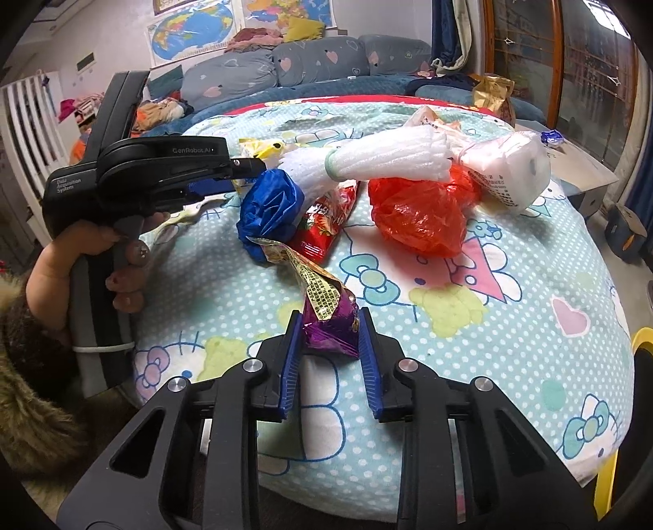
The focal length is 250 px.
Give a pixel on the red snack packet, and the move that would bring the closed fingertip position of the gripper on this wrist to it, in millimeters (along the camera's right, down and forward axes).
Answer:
(327, 224), offset (-1, -60, 38)

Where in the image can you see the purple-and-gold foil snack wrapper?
[322, 301]

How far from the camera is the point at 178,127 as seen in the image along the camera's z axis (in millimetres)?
1502

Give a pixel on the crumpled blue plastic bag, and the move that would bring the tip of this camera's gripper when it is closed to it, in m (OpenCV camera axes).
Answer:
(271, 208), offset (-0.035, -0.068, 0.018)

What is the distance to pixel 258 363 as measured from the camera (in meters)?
0.077

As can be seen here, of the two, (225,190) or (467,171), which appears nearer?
(467,171)

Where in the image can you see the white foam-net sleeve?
(387,161)

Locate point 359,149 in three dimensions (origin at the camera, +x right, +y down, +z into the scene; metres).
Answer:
(0.019, -0.063, 0.134)

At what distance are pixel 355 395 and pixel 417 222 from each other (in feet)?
0.303

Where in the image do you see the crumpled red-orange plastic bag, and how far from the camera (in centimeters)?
(420, 216), 12.9 centimeters

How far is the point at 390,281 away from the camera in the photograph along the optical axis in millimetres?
144

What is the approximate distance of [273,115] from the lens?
440mm

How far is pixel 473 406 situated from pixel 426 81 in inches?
90.61

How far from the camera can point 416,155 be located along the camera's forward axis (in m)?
0.117

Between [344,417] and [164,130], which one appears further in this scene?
[164,130]

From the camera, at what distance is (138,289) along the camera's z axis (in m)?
0.129

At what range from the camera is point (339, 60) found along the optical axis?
1.934 m

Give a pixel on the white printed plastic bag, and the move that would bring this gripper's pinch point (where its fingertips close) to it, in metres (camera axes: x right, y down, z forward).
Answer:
[514,171], offset (0.134, -0.100, 0.006)

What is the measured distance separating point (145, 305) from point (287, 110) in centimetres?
43.9

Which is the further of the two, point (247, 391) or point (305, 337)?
point (305, 337)

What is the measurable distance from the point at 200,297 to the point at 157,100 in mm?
2501

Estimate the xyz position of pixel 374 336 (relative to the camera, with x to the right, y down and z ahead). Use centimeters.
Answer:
(1.9, 3.0, 9.5)

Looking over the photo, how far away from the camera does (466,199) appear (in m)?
0.162
